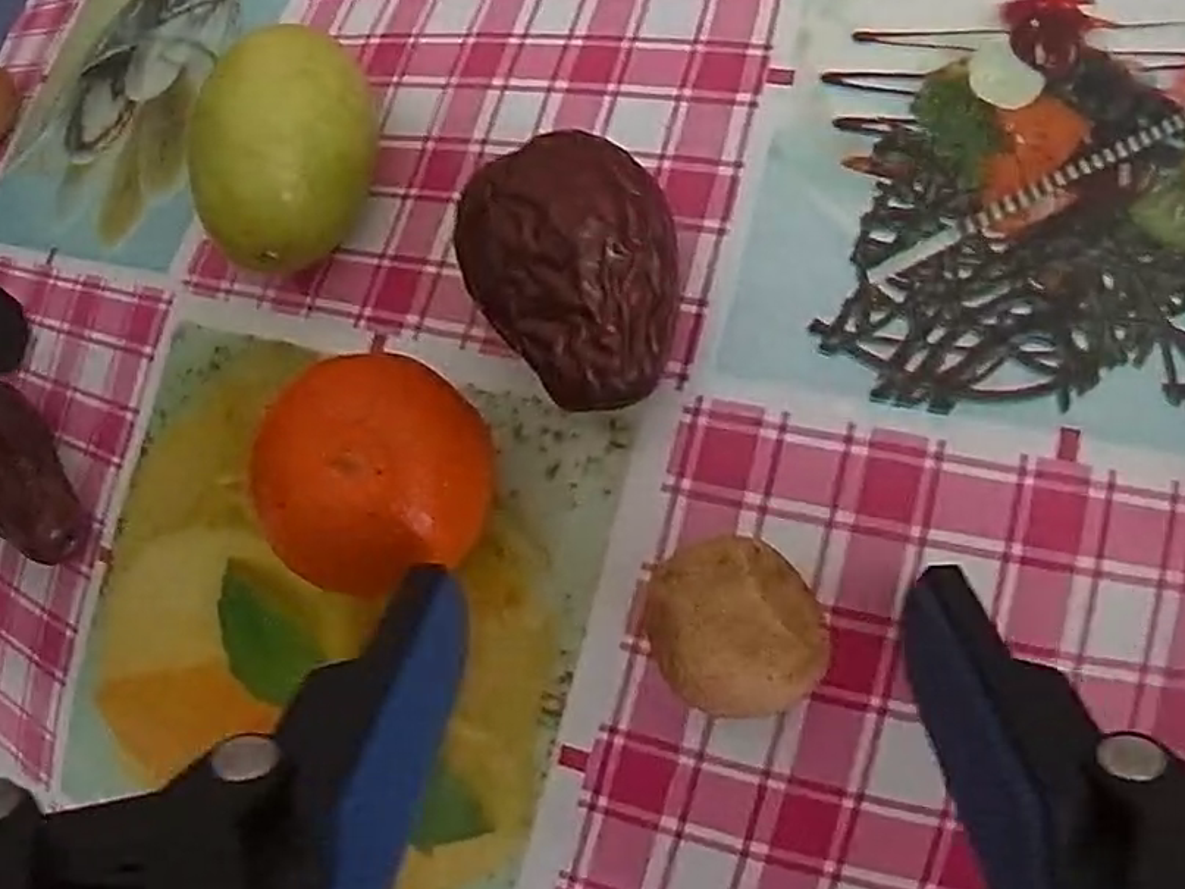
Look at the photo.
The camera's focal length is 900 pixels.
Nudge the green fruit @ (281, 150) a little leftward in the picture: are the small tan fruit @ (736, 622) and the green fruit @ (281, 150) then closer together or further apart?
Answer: Further apart
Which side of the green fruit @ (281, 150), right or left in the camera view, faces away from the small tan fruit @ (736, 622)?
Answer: Left
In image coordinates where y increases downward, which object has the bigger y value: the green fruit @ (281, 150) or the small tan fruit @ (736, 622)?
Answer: The small tan fruit
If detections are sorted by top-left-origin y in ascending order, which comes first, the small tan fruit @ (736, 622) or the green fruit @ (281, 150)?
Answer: The green fruit
